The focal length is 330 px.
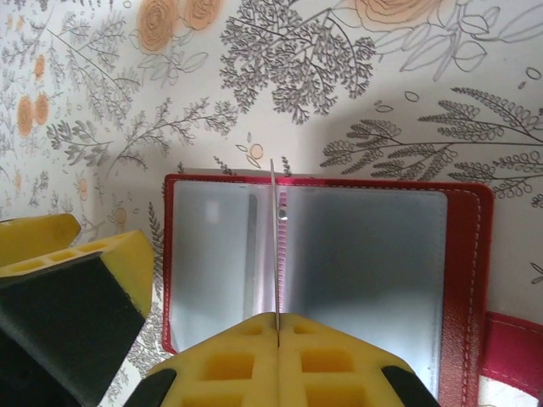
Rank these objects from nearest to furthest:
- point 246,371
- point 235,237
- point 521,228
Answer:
1. point 246,371
2. point 521,228
3. point 235,237

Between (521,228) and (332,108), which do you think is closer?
(521,228)

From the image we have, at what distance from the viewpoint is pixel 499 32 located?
0.103 m

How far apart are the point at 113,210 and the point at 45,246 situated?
46 millimetres

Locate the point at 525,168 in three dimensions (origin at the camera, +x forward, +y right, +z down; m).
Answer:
(0.100, 0.077, -0.011)

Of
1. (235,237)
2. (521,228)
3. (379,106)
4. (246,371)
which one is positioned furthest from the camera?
(235,237)

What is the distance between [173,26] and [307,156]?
4.75 inches

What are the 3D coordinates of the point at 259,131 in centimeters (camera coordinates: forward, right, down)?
(15.8, -0.7, -3.4)

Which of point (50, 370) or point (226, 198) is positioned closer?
point (50, 370)

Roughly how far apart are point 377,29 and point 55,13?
290mm

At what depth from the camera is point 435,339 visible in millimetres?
115

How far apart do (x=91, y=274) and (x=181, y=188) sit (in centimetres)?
7.8

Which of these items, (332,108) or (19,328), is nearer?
(19,328)

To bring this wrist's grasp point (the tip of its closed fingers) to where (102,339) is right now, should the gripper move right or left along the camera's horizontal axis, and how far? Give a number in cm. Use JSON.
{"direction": "left", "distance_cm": 6.6}

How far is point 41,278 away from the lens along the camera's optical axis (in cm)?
10.8

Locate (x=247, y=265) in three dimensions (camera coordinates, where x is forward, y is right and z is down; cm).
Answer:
(16.4, -1.3, 3.1)

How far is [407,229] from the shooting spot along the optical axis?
0.120 metres

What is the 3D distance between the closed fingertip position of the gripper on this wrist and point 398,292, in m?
0.054

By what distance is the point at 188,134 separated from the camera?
0.187 m

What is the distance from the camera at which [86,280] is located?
12.0cm

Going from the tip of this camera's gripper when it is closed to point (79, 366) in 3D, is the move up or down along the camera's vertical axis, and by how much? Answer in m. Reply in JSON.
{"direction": "down", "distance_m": 0.023}

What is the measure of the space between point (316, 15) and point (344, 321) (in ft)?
0.421

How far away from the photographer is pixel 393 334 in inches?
4.88

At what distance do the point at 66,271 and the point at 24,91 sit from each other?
0.305 m

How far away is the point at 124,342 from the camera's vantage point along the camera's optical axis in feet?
0.429

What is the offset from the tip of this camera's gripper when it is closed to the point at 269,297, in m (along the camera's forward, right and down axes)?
(0.063, -0.003, 0.009)

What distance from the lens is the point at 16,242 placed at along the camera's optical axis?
0.659ft
